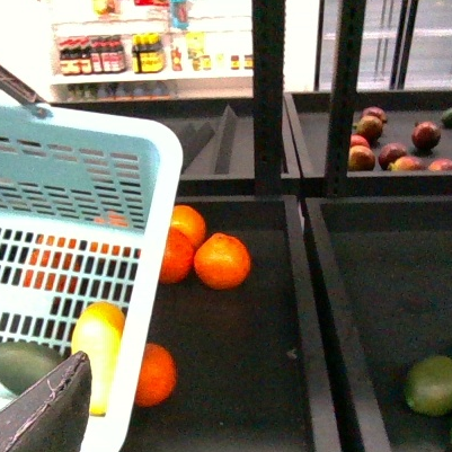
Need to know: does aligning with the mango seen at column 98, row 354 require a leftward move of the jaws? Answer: yes
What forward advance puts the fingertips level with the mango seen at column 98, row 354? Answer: 283 millimetres
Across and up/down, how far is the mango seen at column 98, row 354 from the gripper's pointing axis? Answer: left by 154 millimetres and down by 239 millimetres
